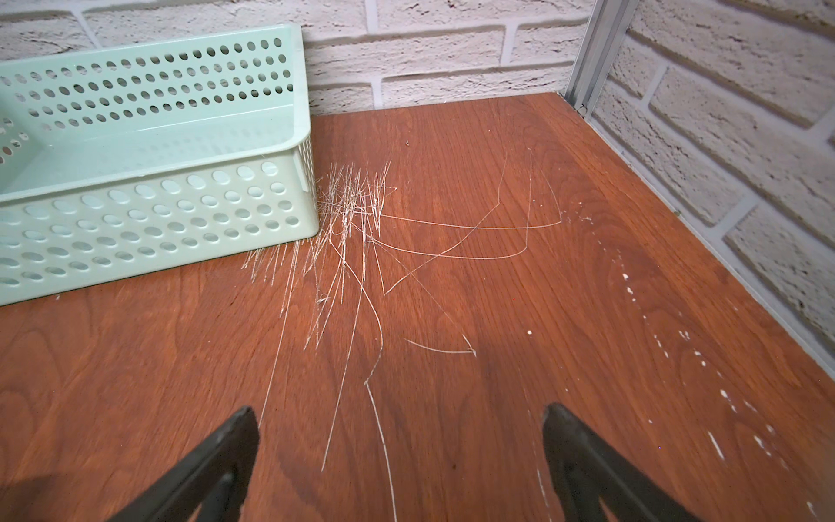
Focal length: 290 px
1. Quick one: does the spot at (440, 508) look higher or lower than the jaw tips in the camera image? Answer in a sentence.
The spot at (440, 508) is lower in the camera image.
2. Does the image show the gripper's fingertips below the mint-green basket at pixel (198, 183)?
Yes.
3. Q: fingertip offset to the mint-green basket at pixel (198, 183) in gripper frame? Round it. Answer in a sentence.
The mint-green basket at pixel (198, 183) is 5 in left, 2 in up and 5 in forward.
